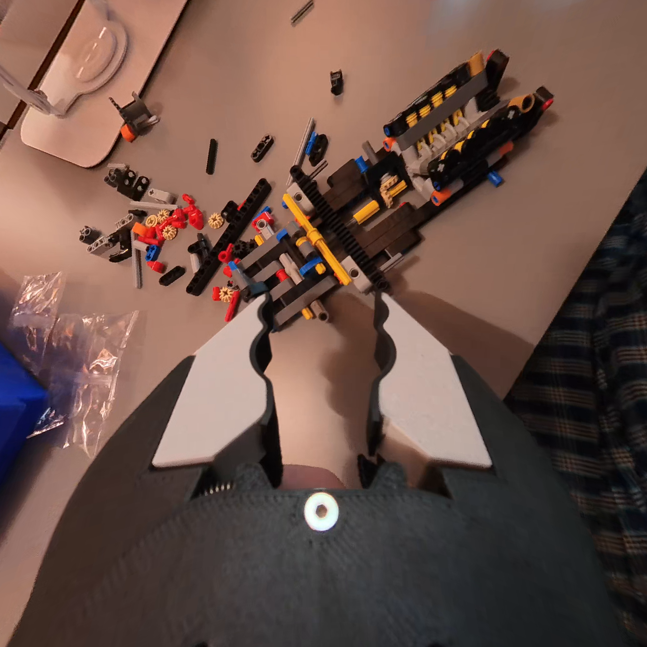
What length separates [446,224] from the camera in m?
0.167

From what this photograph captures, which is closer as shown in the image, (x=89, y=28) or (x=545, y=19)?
(x=545, y=19)

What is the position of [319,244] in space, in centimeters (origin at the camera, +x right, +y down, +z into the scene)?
(-0.2, -4.7, 16.1)

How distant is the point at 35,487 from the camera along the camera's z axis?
0.227 metres

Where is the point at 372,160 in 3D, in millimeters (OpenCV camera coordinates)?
(30, -98, 164)

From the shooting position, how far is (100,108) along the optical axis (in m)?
0.279

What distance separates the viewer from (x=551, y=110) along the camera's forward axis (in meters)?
0.159

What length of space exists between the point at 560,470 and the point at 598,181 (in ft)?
0.535

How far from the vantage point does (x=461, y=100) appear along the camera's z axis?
0.486ft

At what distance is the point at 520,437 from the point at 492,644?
0.042 m

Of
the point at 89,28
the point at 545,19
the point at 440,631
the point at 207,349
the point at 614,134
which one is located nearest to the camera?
the point at 440,631

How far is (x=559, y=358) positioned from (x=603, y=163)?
109 mm

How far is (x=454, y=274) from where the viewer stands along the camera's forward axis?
16.1cm

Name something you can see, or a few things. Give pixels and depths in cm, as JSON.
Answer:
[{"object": "partly built lego model", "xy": [353, 224], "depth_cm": 17.7}, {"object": "blue bin", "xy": [14, 388], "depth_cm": 21.9}, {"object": "plaid sleeve", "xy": [595, 350], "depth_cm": 15.0}]

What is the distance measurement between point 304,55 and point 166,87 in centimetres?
14.3

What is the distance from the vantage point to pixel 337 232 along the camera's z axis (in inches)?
6.52

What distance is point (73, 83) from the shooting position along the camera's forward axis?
292mm

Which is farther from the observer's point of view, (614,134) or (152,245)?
(152,245)
